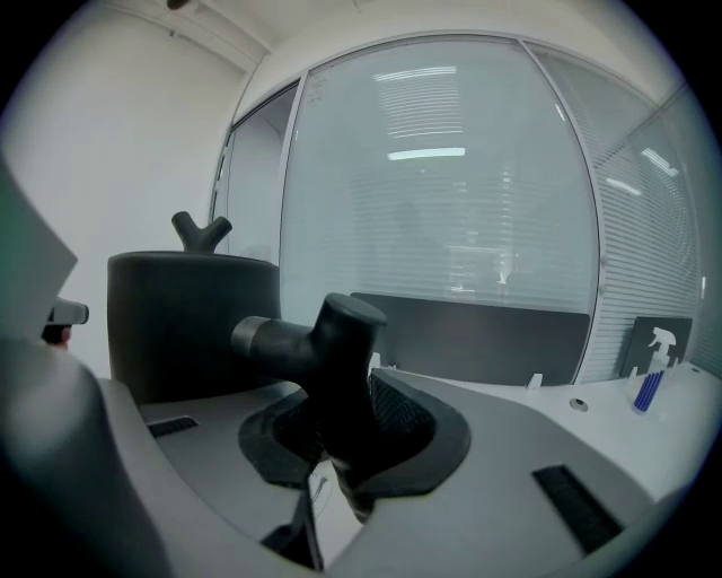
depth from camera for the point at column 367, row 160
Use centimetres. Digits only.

53.5

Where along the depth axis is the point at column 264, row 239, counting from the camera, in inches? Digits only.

62.4

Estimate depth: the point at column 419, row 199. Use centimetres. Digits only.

48.2

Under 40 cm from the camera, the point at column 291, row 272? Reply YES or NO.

NO

